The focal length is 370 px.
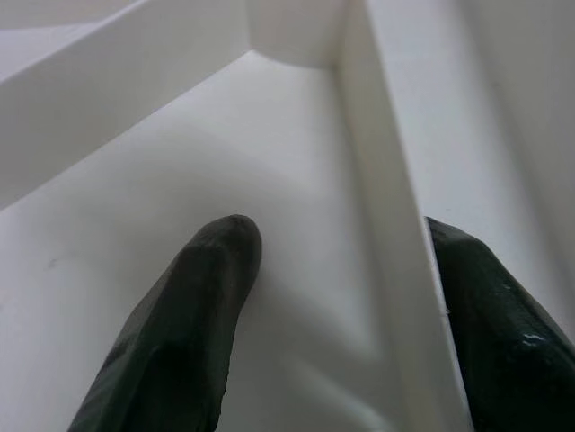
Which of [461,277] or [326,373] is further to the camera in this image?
[326,373]

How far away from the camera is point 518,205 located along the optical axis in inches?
4.47

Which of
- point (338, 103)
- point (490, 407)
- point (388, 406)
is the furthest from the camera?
point (338, 103)

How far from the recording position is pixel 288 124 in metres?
0.125

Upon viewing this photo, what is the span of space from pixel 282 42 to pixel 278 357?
0.102m

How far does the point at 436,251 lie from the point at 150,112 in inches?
4.11

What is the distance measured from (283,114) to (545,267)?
95mm

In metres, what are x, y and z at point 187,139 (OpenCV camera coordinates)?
(-0.036, -0.026, 0.125)

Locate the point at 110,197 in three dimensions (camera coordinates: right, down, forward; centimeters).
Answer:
(-5.8, -0.6, 11.7)

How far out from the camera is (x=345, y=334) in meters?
0.099

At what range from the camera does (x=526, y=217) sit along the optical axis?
0.112m

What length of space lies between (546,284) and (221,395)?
0.095 meters

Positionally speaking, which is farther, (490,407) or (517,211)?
(517,211)

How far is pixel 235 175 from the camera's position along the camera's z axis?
0.394 feet

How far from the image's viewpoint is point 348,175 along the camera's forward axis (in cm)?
11.7

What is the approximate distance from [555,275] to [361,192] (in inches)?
2.40

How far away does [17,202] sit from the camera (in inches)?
4.42

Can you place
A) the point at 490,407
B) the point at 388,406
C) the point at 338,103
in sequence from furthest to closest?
the point at 338,103
the point at 388,406
the point at 490,407

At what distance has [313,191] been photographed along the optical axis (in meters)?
0.115

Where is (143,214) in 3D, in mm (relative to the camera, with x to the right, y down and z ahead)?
(-47, 0, 116)

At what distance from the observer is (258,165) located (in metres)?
0.120
